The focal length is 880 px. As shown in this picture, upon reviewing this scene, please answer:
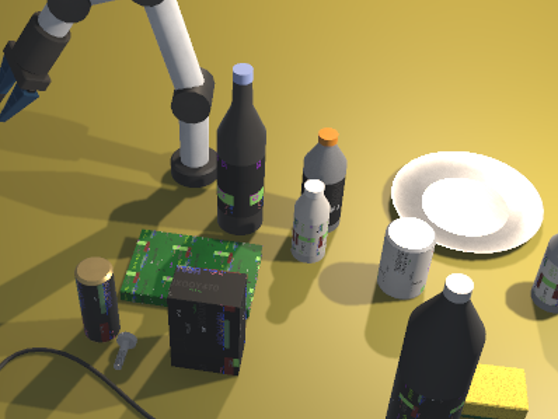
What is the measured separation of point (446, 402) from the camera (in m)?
1.046

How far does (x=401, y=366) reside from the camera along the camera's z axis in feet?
3.463

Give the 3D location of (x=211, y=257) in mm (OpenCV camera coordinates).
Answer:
(-107, 75, 1372)

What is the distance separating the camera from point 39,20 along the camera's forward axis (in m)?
1.336

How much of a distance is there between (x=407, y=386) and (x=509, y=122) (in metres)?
0.787

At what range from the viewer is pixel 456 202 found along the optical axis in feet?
4.967

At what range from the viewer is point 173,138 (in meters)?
1.613

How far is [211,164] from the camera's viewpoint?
1.510 metres

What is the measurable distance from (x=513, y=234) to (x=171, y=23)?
2.110 ft

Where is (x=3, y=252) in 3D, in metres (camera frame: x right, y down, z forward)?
(-0.442, 0.070, 1.385)

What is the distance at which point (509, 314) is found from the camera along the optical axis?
134.5 cm

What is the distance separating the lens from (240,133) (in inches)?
51.29

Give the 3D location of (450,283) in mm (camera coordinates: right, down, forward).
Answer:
(185, 80, 964)

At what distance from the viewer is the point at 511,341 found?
51.49 inches
